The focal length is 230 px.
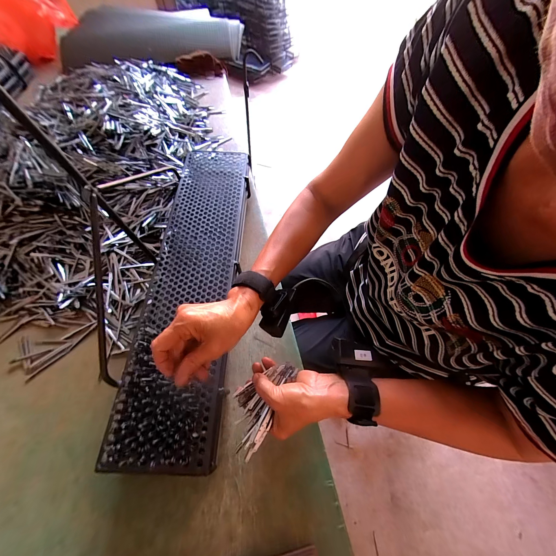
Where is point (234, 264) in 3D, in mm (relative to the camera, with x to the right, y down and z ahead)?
(-79, -25, 422)

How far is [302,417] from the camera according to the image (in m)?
0.266

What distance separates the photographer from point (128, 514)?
12.79 inches

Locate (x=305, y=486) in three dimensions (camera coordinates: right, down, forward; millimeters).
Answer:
(39, 294, 330)

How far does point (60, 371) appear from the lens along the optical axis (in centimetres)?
40.6

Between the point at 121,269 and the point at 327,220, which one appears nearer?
the point at 327,220

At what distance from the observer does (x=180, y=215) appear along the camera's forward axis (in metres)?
0.470

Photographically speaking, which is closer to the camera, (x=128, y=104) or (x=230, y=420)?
(x=230, y=420)

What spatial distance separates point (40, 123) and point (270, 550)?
0.886 m

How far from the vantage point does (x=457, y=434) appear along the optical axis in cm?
24.9

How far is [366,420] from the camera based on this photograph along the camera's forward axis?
25.6 cm

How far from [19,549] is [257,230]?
59.8 cm

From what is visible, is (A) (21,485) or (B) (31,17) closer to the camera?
(A) (21,485)

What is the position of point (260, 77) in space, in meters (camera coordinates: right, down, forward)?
(-0.118, -1.373, 1.597)

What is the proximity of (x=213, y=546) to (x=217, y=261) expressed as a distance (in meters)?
0.403

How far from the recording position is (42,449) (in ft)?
1.170

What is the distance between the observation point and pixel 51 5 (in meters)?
0.758

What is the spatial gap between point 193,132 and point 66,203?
1.198ft

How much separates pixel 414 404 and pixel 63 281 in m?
0.609

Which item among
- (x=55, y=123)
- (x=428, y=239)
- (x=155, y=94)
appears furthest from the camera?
(x=155, y=94)

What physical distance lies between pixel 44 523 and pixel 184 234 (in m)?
0.464

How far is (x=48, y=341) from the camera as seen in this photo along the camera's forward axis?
0.425m

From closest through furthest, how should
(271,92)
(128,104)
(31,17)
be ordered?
1. (128,104)
2. (31,17)
3. (271,92)
